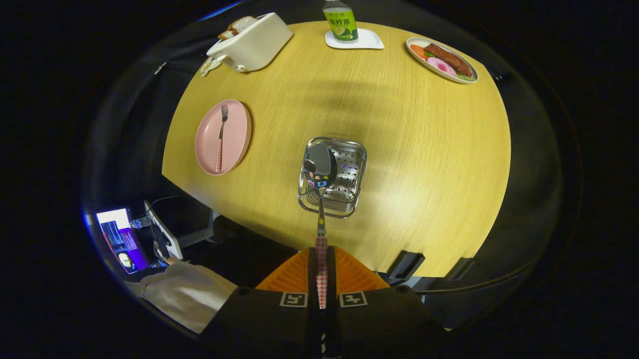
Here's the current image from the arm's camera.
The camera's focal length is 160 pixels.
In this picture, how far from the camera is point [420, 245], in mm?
259 mm.
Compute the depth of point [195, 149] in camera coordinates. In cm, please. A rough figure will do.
34 cm.
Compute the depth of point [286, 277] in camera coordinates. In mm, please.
90 mm.
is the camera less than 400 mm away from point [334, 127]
Yes.
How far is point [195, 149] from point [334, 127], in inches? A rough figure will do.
15 in.
